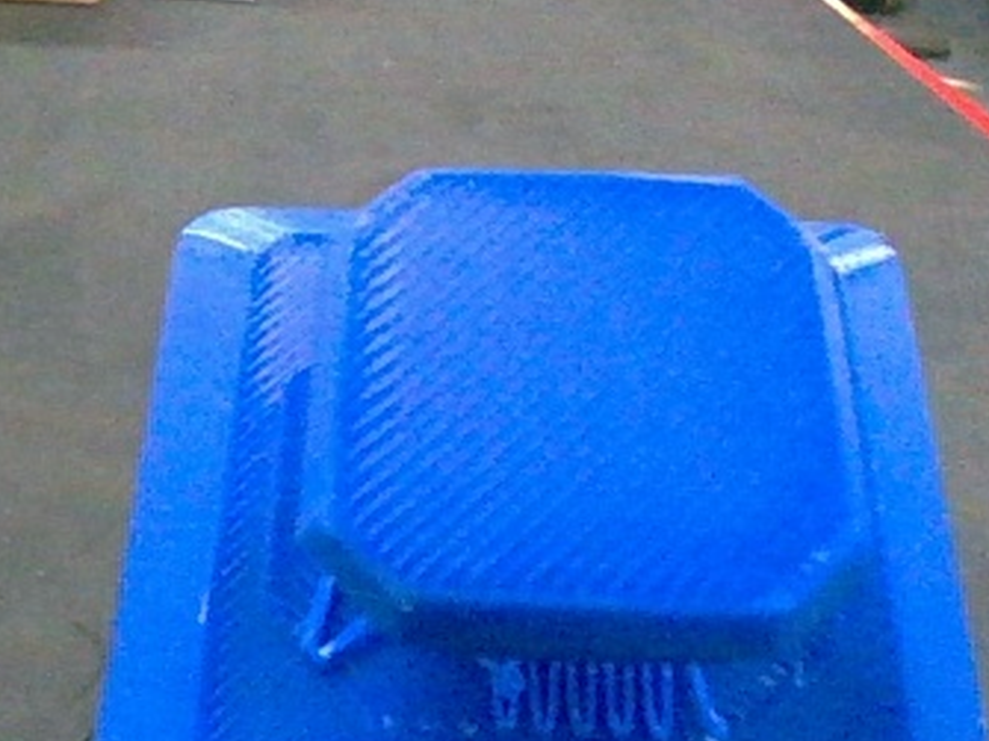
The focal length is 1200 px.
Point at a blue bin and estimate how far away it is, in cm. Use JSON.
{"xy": [541, 686], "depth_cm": 6.4}
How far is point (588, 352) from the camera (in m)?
0.068
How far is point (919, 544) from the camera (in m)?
0.072
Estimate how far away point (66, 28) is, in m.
1.071
